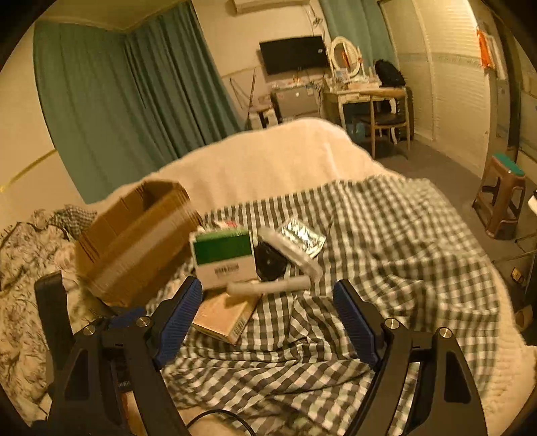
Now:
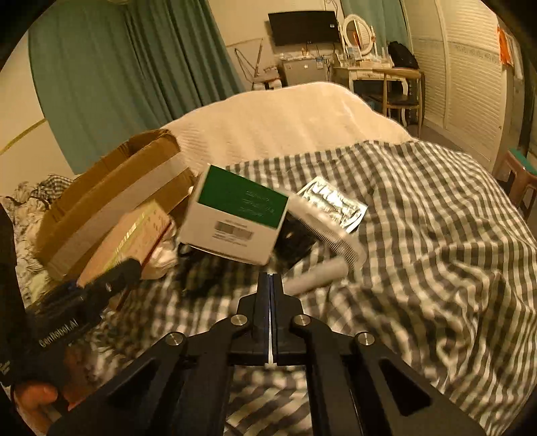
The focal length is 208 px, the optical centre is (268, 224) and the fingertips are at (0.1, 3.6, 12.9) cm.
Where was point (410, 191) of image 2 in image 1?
[361, 223]
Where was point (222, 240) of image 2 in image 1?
[220, 276]
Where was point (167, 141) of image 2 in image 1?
[179, 192]
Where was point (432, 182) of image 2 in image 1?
[382, 213]
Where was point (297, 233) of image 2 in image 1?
[275, 258]
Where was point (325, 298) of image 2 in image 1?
[292, 304]
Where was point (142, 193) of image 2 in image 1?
[163, 231]
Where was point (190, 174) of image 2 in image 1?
[197, 215]
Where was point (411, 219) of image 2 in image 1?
[359, 245]
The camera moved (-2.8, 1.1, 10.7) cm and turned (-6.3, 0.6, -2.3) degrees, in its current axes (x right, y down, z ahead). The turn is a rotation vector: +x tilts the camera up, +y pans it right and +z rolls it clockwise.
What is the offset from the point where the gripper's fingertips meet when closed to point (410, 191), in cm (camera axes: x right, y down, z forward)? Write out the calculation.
In image 1: (361, 223)
Lens distortion: too large to triangulate
Depth by eye ~ 22.0 cm
Right of the camera ~ 18.4 cm
Down from the camera ~ -4.3 cm
Offset = (right, down, depth) - fingertips = (18.4, -4.3, 22.0) - (0.1, 3.6, 12.9) = (18.3, -7.9, 9.1) cm
Between the fingers? no
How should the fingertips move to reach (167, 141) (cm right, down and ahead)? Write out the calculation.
In image 1: (179, 192)
Lens distortion: too large to triangulate
Depth by eye ~ 25.7 cm
Right of the camera ~ -14.6 cm
Down from the camera ~ -12.0 cm
Offset = (right, down, depth) - fingertips = (-14.6, -12.0, 25.7) - (0.1, 3.6, 12.9) = (-14.7, -15.6, 12.8) cm
Between the fingers? no
